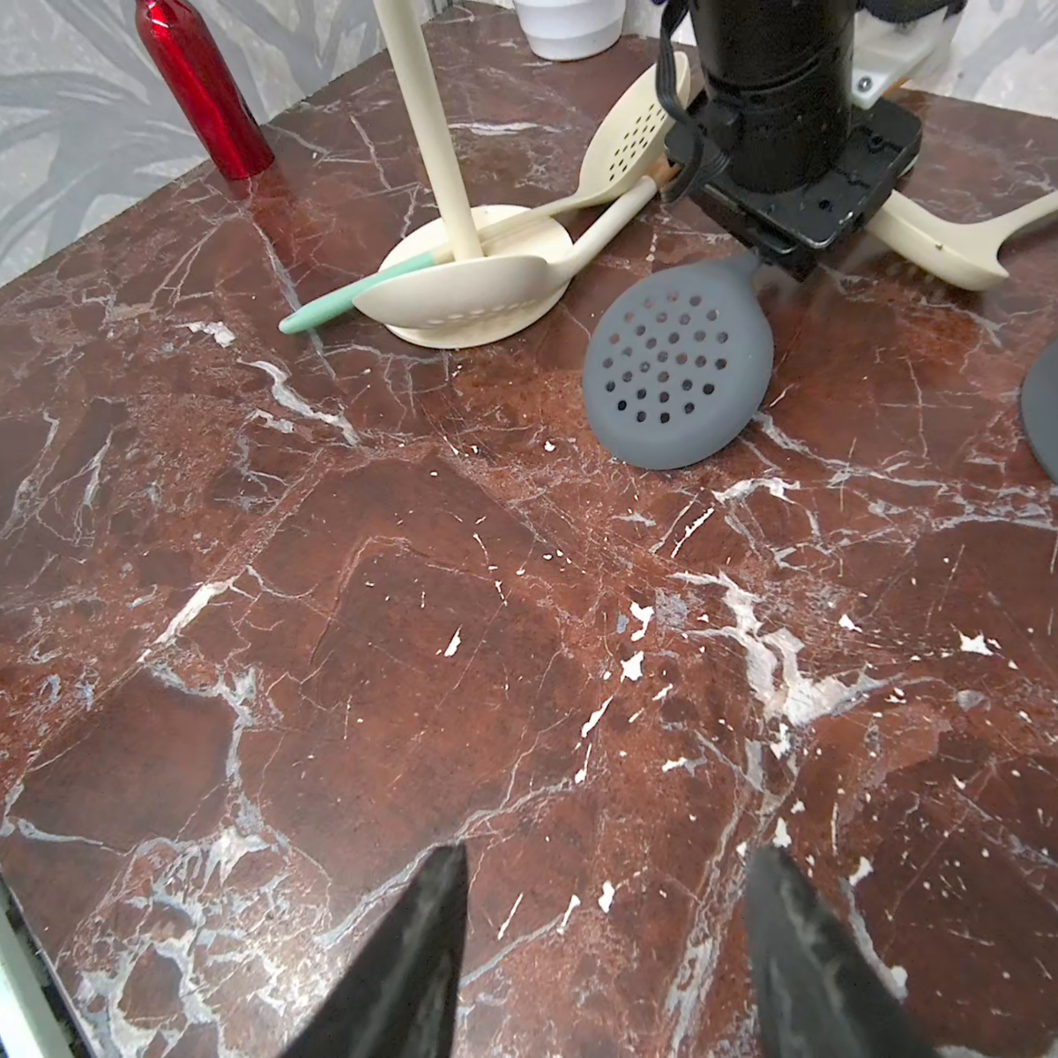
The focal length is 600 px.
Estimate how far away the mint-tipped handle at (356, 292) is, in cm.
38.3
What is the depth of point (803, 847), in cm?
21.8
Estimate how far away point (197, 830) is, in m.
0.245
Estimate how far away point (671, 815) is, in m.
0.228
